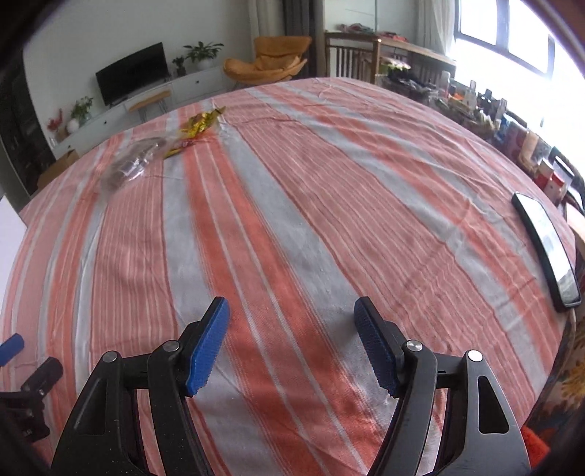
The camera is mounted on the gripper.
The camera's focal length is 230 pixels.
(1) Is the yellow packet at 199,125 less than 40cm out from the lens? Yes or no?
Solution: Yes
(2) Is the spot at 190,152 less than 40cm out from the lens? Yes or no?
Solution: Yes
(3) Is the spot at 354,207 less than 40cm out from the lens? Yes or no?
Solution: Yes
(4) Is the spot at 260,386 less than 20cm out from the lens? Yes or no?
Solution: Yes
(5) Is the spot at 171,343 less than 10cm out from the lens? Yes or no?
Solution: Yes
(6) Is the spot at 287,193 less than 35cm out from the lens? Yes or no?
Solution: Yes
